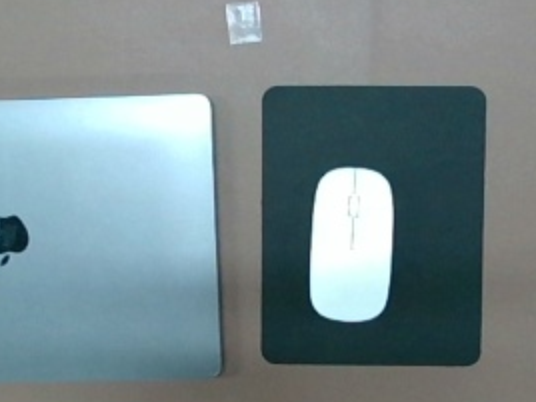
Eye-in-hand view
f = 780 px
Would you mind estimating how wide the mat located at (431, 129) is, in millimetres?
About 162 mm.
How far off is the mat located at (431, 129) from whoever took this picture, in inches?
About 22.4 in.
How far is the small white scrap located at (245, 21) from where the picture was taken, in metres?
About 0.567 m.
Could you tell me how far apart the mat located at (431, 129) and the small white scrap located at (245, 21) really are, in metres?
About 0.157 m.
